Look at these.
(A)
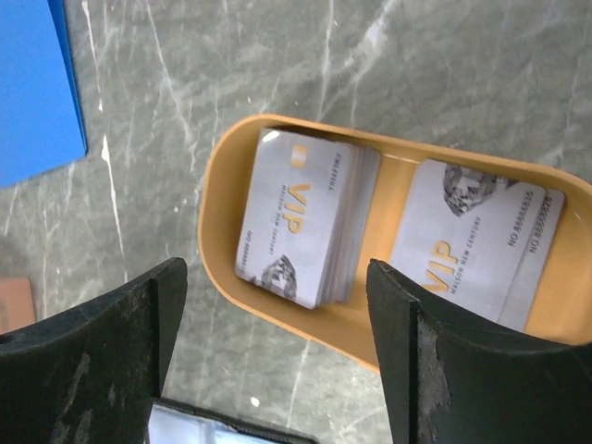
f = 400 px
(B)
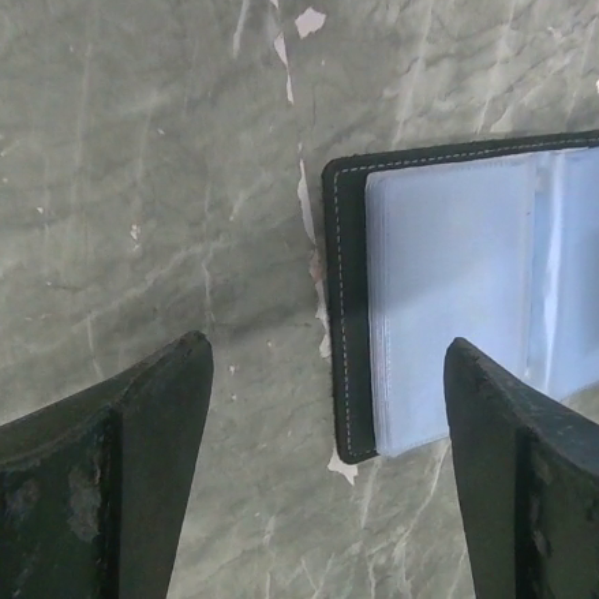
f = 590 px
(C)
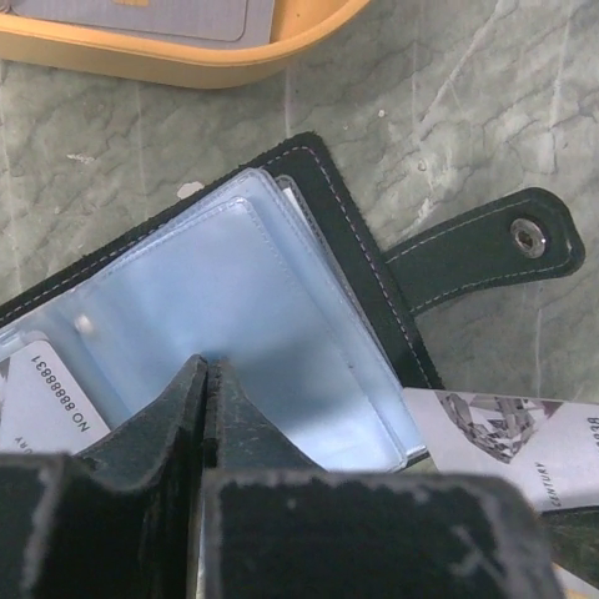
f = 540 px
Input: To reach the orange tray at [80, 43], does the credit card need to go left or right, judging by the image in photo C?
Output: left
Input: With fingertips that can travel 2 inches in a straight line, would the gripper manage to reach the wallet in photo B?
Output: no
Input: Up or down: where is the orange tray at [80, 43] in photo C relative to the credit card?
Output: up
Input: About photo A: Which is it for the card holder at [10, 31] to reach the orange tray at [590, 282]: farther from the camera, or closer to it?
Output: closer
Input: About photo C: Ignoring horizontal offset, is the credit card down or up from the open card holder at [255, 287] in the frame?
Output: down
